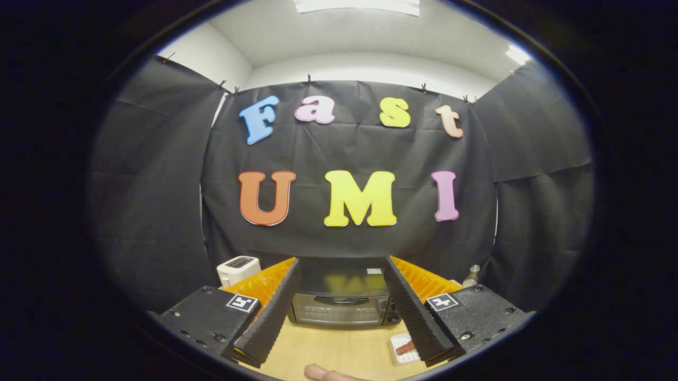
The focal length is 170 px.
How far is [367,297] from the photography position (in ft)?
1.202

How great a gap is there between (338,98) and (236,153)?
0.722 meters

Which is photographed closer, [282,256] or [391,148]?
[282,256]

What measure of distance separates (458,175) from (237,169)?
1.275m

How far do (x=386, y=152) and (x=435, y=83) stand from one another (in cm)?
103.4

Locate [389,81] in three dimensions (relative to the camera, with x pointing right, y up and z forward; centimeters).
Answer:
(34.5, 96.9, 97.5)

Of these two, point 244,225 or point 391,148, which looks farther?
point 391,148

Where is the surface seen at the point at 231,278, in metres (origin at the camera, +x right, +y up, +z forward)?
(-0.432, -0.374, 0.463)

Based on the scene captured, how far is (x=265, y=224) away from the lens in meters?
0.777

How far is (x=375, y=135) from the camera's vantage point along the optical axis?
87.5cm

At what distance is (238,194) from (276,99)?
0.726m

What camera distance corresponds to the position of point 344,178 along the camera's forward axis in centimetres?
83.8

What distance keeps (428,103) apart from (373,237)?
108.8cm

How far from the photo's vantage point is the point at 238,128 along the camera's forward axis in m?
0.845

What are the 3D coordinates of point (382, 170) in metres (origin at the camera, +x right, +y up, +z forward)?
(0.196, 0.136, 0.851)

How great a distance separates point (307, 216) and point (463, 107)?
1.463m

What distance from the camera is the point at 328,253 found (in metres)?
0.767

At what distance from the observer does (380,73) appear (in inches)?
39.30

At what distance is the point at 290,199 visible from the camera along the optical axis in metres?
0.804

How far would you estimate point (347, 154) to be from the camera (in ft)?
2.804
